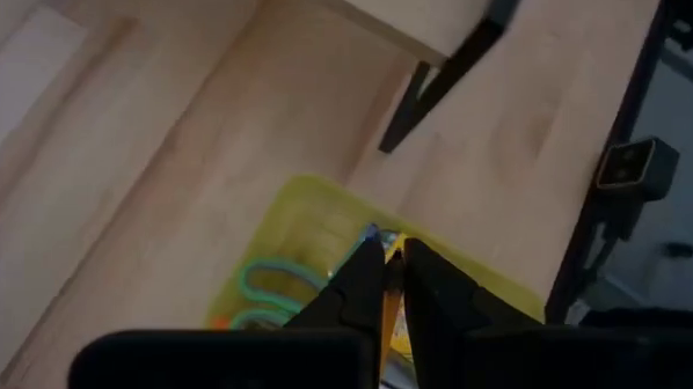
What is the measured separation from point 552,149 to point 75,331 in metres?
0.41

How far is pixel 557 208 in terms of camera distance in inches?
13.07

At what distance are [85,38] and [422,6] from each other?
26.5cm

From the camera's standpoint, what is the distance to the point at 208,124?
0.30 meters

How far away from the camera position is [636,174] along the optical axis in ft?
0.96

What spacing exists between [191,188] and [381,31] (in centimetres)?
18.9

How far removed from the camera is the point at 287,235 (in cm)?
29.3

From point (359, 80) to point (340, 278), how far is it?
27.0 centimetres

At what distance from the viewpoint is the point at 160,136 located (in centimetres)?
28.9

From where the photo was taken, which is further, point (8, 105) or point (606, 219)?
point (606, 219)

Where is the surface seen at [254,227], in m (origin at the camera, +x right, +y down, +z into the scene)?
(-0.070, 0.025, 0.290)

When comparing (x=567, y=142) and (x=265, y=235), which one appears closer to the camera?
(x=265, y=235)

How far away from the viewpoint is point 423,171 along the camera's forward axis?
318 mm

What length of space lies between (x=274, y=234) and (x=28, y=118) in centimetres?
19.5

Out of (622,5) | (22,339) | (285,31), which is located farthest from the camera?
(622,5)

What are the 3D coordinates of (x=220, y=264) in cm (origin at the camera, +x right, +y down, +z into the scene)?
(-9.4, 5.2, 28.2)

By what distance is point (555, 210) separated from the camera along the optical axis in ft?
1.09

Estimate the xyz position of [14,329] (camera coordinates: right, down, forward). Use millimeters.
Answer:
(-221, 90, 255)

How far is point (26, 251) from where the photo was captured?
264mm

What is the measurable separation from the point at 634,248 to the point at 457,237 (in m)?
0.17

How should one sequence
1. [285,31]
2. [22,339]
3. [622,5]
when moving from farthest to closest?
1. [622,5]
2. [285,31]
3. [22,339]

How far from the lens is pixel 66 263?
266 millimetres
